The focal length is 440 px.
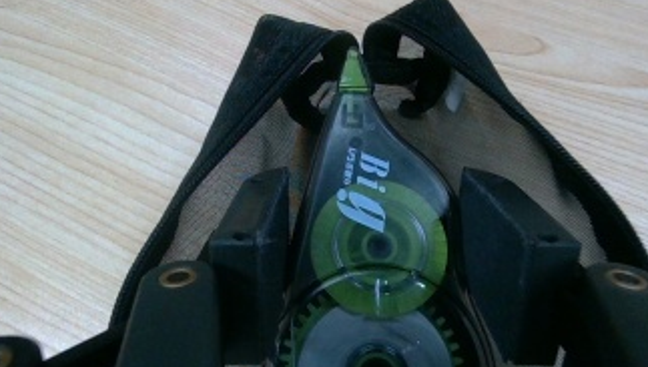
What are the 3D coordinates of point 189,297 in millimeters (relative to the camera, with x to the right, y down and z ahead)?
(-20, 17, 64)

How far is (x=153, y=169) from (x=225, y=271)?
135 millimetres

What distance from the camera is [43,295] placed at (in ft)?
0.563

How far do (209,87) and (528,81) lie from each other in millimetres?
147

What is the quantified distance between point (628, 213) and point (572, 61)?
0.075 m

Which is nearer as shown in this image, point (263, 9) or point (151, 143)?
point (151, 143)

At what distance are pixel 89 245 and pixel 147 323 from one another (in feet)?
0.464

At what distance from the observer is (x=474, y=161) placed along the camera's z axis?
18.1 centimetres

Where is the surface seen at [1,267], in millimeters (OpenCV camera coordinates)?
(-131, 34, 178)

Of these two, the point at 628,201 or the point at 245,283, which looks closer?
the point at 245,283

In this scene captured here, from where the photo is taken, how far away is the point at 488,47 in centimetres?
20.5

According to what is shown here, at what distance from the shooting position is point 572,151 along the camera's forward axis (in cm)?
18.0

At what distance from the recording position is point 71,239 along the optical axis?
18.1cm

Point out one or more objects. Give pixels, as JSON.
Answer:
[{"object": "correction tape roller", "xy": [372, 275]}, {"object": "black pouch", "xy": [237, 103]}]

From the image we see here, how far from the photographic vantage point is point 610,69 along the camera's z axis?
0.195 metres

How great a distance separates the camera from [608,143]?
18.0cm

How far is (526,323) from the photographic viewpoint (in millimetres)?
71
